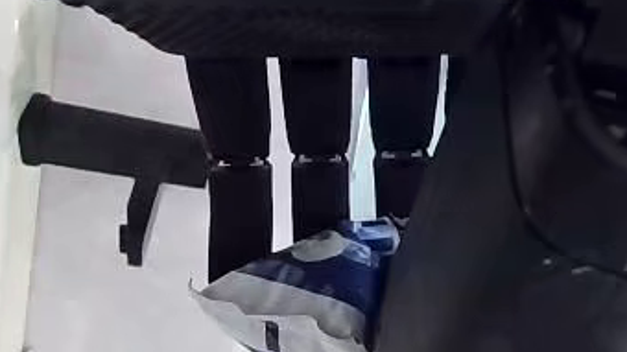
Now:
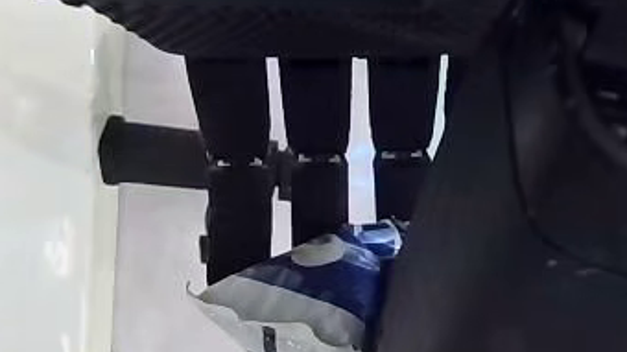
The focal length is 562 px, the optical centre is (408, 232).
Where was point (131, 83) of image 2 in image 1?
[62, 61]
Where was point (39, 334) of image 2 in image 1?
out of view
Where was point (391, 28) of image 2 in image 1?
on the gripper
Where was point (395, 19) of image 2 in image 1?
on the gripper
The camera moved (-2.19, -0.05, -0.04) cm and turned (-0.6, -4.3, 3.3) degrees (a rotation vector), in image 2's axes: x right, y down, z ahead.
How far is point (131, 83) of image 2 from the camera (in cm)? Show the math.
Match in image 1: (62, 61)
Lens distortion: small
With the camera's turn undone = (62, 61) rotated by (0.6, 4.3, -3.3) degrees = (108, 80)
Disparity in x = 108 − 131 = -23 px
Pixels from centre = 108 − 408 = -300 px
Depth = (focal length × move right − pixels from centre × move ahead) / disparity = (562 × (-2.19) − (-300) × (-0.04)) / (-23) = (-1230.78 − 12) / (-23) = -1242.78 / (-23) = 54.0 cm
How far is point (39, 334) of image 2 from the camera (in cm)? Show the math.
Match in image 1: out of view, so can't triangulate
Depth ≈ 45.1 cm
